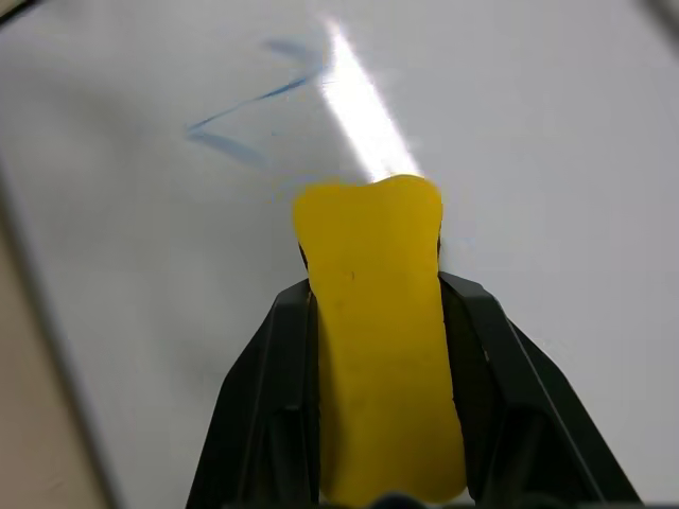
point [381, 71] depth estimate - 14.0 centimeters.
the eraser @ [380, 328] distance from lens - 8.2 centimeters.
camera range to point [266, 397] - 6.2 centimeters.
